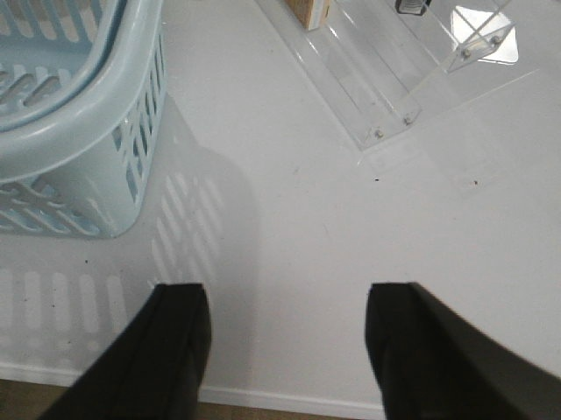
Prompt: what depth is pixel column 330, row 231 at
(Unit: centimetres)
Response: 34.9 centimetres

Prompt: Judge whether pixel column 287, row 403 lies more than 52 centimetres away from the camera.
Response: no

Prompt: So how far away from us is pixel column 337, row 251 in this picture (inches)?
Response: 13.5 inches

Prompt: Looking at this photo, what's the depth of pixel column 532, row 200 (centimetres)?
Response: 37.6 centimetres

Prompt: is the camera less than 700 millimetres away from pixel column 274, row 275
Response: yes

